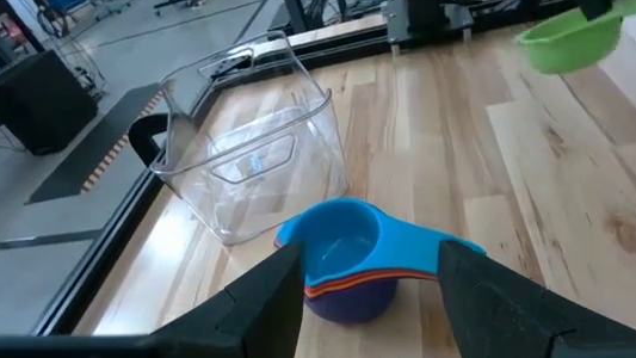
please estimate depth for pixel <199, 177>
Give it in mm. 326 millimetres
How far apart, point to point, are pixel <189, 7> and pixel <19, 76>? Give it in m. 2.873 metres
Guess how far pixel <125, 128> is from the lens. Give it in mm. 3026 millimetres
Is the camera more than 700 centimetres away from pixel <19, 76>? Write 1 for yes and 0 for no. 0
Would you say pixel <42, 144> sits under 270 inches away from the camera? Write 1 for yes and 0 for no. 1
